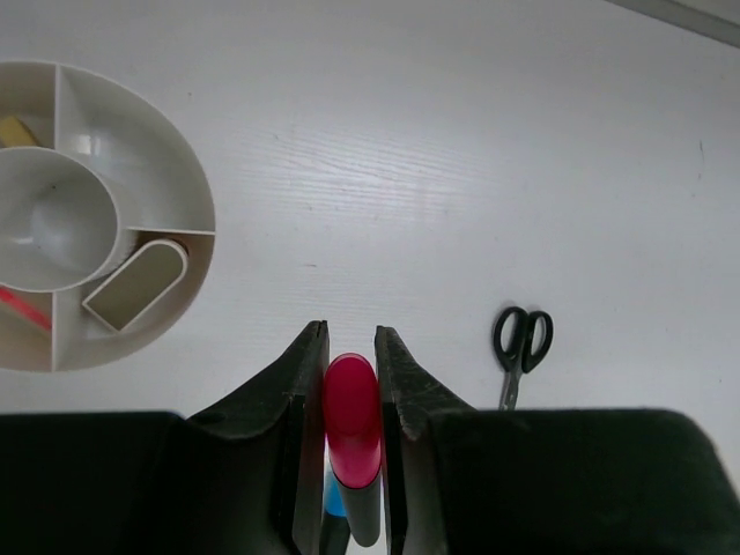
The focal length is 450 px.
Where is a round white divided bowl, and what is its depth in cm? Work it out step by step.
Location: (111, 182)
Opposite edges: (107, 80), (107, 362)
Size in the image = 362 - 80 = 282 px
Actual size ≈ 13.9 cm
Depth = focal length * actual size / size in the image = 450 * 13.9 / 282 = 22.2 cm
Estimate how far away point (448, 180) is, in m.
0.390
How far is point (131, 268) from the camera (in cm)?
25.1
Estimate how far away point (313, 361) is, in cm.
10.8
